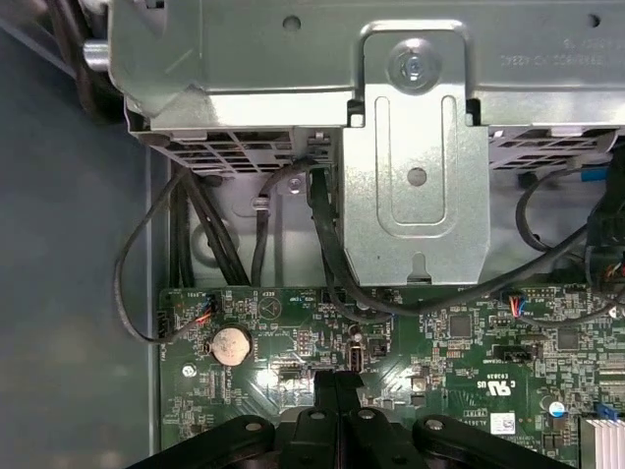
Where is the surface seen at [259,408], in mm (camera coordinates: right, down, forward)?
(-28, 94, 208)

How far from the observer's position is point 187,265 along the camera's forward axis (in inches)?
8.79

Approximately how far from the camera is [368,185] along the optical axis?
0.129 m

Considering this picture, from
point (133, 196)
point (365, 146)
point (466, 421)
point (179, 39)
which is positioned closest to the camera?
point (179, 39)

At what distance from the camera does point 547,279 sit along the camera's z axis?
0.221 metres

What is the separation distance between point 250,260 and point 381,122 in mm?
124

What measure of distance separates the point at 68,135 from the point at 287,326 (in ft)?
0.437

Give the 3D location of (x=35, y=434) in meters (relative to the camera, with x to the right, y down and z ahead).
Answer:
(-0.087, 0.063, 0.120)

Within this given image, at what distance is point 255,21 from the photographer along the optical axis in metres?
0.130

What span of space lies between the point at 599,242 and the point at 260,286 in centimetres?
15.7

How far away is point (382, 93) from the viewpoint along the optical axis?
130mm

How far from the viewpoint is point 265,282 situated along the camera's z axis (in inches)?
8.83

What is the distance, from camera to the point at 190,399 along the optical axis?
0.684ft

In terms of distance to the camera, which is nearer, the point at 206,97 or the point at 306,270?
the point at 206,97

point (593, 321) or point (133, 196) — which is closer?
point (133, 196)

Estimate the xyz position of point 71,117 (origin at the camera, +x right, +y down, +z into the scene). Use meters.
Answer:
(-0.089, -0.043, 0.142)

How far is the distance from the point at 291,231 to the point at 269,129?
9.6 centimetres

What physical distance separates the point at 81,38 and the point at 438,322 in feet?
0.645

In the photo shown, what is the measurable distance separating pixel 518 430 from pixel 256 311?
0.155 m

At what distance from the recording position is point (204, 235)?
0.224 m

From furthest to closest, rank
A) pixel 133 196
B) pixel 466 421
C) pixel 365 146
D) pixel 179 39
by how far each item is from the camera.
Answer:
pixel 466 421
pixel 133 196
pixel 365 146
pixel 179 39

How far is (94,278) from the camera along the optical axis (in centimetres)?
15.5

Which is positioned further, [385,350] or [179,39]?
[385,350]
